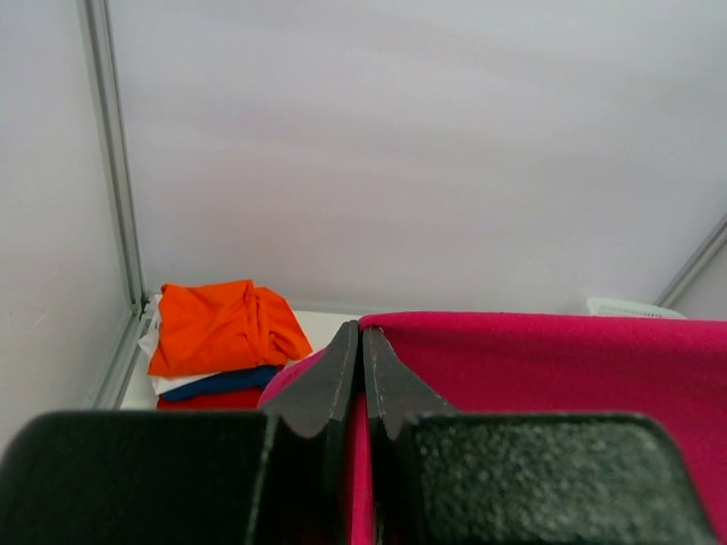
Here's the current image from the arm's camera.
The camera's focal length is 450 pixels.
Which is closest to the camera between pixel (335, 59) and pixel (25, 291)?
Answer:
pixel (25, 291)
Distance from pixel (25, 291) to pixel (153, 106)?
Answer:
0.334m
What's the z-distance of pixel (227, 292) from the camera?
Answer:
0.703m
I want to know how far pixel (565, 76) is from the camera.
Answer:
0.714m
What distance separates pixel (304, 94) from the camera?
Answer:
0.690m
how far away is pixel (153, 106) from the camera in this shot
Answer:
0.677m
